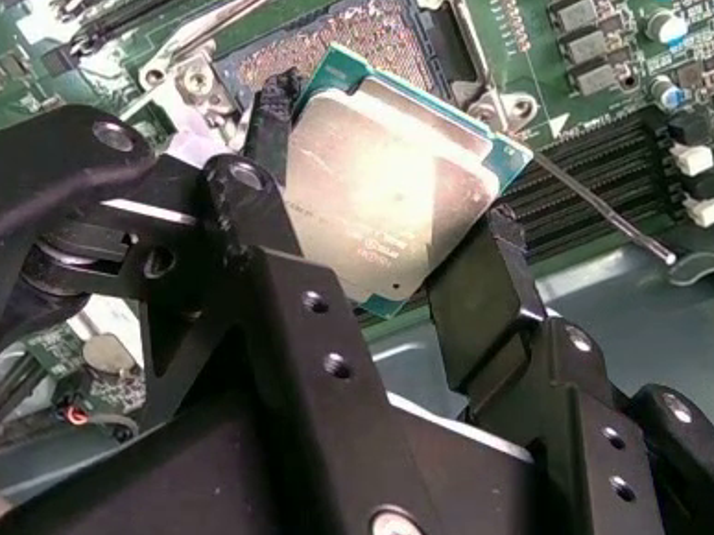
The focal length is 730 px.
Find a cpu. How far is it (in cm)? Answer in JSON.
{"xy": [393, 187], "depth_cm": 14.2}
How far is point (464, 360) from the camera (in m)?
0.134
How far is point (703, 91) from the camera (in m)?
0.219
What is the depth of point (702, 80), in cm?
21.7
